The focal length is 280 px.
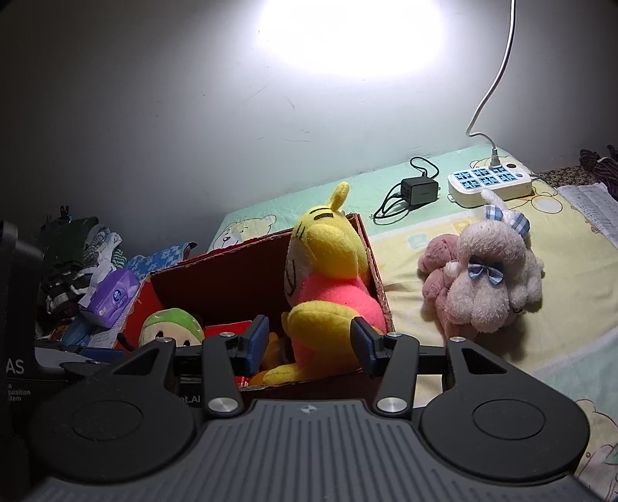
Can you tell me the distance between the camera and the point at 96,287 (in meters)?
0.568

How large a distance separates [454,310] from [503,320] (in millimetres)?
55

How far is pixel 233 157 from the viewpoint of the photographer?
697mm

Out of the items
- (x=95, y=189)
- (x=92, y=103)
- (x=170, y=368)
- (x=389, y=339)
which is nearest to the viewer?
(x=170, y=368)

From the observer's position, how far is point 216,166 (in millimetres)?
709

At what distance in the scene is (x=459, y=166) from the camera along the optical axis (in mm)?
602

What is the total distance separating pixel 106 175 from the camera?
701mm

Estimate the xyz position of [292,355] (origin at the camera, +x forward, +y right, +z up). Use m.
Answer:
(0.278, -0.018, -0.106)

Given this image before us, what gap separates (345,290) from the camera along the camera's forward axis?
0.208 meters

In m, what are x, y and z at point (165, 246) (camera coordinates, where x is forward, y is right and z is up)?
(0.854, -0.470, 0.015)

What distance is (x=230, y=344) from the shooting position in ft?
0.322

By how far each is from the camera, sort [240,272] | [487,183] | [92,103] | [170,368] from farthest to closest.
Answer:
1. [92,103]
2. [487,183]
3. [240,272]
4. [170,368]

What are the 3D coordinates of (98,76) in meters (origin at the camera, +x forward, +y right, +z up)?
(0.522, -0.587, 0.482)

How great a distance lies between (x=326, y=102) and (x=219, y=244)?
422mm

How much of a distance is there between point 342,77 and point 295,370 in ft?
2.042

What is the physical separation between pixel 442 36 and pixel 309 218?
2.072 feet

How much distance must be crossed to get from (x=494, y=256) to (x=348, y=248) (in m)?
0.161

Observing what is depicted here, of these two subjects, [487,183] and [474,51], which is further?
[474,51]

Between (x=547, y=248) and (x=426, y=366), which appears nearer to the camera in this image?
(x=426, y=366)

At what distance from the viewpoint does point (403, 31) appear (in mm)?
502

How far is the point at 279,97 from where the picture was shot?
24.02 inches

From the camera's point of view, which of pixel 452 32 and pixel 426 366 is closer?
pixel 426 366
